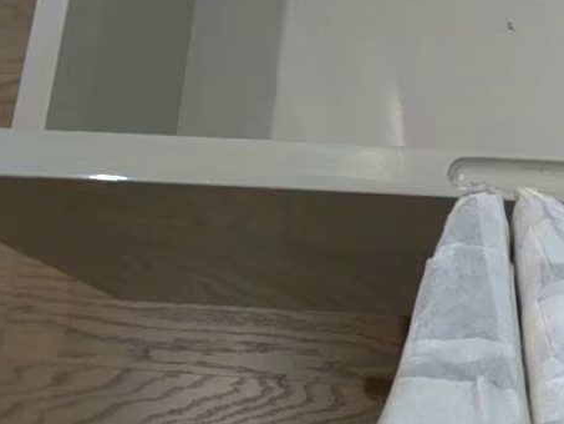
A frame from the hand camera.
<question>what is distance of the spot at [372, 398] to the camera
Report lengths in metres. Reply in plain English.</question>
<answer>Somewhere near 0.857 m.</answer>
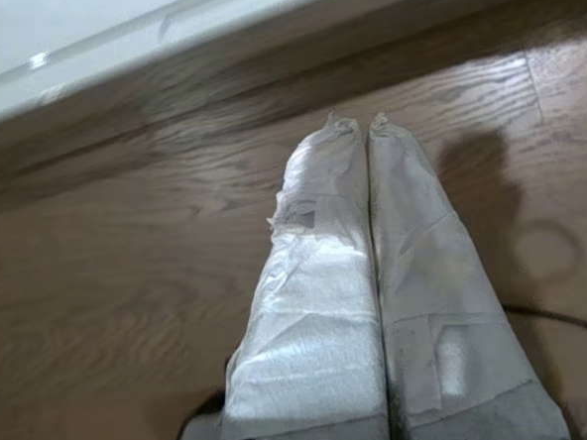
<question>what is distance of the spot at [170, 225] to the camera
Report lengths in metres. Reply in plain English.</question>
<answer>Somewhere near 1.027 m.</answer>
